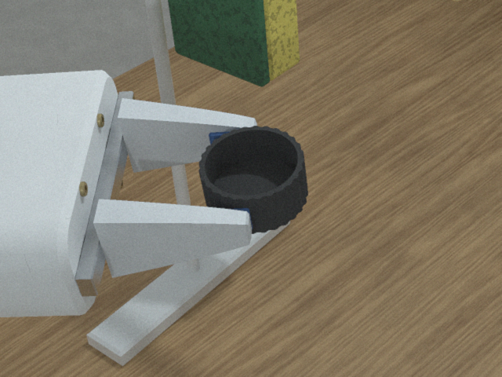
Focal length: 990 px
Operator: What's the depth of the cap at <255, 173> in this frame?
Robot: 35.3 cm.
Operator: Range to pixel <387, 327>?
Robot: About 59.7 cm.
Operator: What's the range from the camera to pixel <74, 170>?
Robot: Looks like 32.7 cm.
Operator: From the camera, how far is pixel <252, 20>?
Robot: Pixel <252, 20> sits about 47.3 cm away.
